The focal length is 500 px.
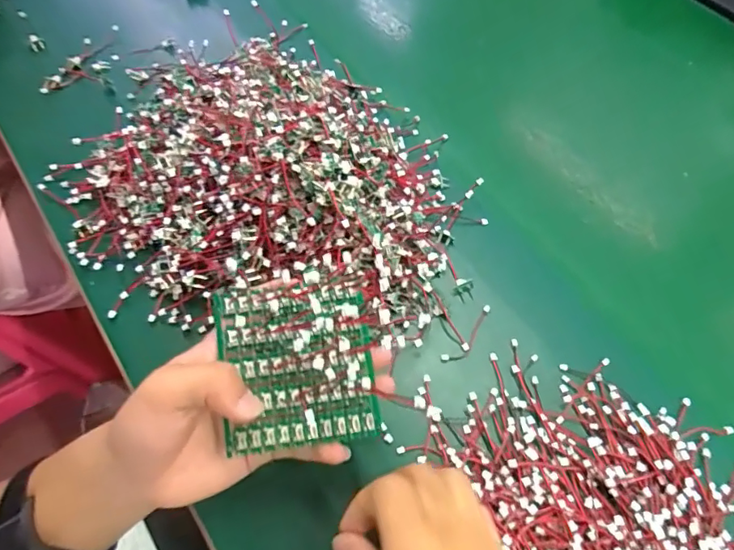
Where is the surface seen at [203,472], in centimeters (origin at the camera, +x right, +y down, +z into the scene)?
(-8.9, 10.8, 27.3)

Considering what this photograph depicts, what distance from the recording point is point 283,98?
38.8 centimetres

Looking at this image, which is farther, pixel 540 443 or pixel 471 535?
pixel 540 443

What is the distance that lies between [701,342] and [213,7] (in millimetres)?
721

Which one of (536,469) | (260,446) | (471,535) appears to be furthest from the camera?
(536,469)

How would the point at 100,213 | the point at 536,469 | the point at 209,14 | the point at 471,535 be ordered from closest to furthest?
the point at 471,535 < the point at 536,469 < the point at 100,213 < the point at 209,14

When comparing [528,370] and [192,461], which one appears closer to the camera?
[192,461]

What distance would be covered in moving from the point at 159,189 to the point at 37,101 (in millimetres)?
228

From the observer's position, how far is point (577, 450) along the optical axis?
311 mm

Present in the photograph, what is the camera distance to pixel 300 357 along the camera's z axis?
10.64 inches

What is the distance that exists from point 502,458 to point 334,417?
115mm

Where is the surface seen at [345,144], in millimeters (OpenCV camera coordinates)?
(-15, -95, 364)

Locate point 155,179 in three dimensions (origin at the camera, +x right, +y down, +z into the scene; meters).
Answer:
(-0.160, -0.072, 0.380)

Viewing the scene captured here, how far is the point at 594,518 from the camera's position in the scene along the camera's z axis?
0.942ft

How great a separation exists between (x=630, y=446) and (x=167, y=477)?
27.0 centimetres

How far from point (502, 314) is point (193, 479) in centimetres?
22.7

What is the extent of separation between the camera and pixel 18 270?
613 millimetres

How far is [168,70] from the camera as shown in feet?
1.549

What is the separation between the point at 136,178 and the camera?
1.279 ft

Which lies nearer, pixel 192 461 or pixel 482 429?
pixel 192 461

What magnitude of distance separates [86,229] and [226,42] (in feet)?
0.923

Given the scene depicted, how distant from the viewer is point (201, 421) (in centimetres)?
27.1

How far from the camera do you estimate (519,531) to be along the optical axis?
0.922 ft
